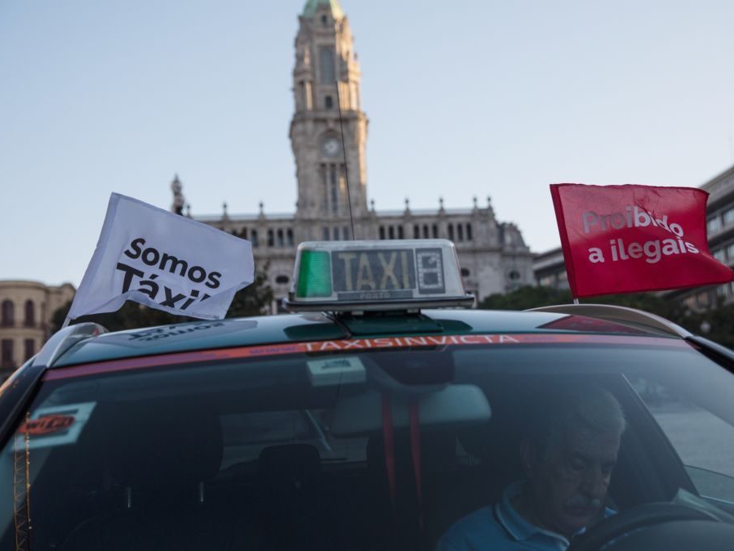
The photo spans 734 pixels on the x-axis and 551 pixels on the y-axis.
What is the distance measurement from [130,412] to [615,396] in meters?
1.23

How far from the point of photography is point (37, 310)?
70564 mm

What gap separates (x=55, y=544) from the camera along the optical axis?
1514 millimetres

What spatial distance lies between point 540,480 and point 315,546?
52cm

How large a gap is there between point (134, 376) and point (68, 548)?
0.32 m

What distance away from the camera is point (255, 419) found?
210cm

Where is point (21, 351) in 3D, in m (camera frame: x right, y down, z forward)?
(-27.91, 6.17, 70.32)

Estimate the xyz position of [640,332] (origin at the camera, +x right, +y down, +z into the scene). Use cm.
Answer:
(59, 12, 186)

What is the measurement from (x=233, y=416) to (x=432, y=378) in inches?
24.6

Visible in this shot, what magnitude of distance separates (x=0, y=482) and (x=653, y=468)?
1.60 m

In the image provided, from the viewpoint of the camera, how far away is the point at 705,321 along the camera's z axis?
39.0m

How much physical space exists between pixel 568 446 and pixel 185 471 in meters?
0.82

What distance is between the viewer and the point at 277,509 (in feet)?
5.74

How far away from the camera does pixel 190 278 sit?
3.83 meters

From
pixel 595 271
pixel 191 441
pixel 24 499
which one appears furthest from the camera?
pixel 595 271

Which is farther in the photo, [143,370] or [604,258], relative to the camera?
[604,258]

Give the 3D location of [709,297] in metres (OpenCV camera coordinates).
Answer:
(22.32, 1.47, 56.55)

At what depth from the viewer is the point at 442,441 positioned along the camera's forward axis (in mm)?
1875

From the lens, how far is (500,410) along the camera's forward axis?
2.01 metres

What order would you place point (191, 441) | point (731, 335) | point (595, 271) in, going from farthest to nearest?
point (731, 335) > point (595, 271) > point (191, 441)

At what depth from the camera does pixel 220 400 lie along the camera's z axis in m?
1.82

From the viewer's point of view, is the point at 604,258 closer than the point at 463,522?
No

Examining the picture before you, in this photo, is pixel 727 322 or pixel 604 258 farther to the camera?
pixel 727 322
